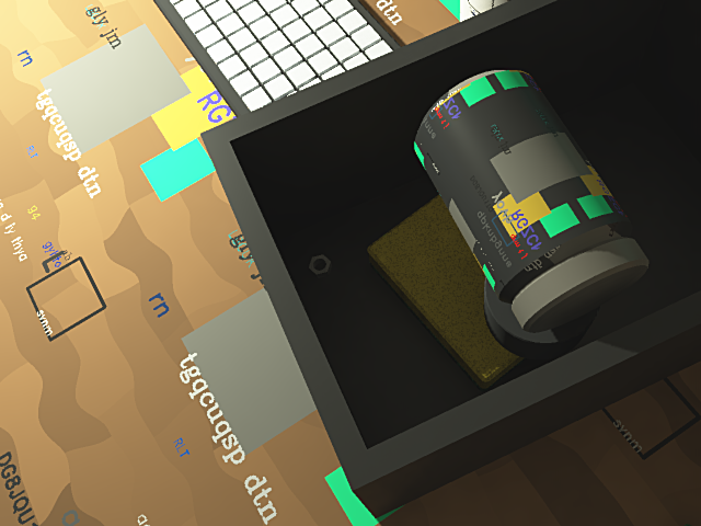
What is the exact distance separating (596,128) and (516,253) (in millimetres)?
216

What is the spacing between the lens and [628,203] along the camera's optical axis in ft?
1.49

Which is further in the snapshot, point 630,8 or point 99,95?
point 99,95

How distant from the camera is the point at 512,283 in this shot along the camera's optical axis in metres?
0.32

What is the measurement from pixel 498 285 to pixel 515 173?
0.05m

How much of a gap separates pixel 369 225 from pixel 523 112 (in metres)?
0.17

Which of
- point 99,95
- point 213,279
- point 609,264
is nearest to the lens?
point 609,264

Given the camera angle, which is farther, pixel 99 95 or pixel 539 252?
pixel 99 95

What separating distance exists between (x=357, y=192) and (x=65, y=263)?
21.0 cm

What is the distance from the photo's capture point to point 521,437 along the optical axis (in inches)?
14.39

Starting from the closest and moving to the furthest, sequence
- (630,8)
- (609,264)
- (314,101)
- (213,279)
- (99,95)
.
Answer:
(609,264)
(314,101)
(630,8)
(213,279)
(99,95)

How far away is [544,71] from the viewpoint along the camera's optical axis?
436mm

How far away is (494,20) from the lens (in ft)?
1.25

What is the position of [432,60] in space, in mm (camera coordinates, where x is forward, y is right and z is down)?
(381, 44, -110)

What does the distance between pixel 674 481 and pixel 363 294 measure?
8.15 inches

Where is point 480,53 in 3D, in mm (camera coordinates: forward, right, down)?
(393, 73, -118)

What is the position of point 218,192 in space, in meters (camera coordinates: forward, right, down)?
(0.498, -0.094, -0.050)

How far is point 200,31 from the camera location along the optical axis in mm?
546

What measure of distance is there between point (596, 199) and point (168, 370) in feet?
0.92

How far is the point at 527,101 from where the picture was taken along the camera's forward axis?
1.077 ft

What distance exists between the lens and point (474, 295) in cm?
41.4

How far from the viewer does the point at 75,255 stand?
19.26 inches

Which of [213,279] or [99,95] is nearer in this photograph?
[213,279]
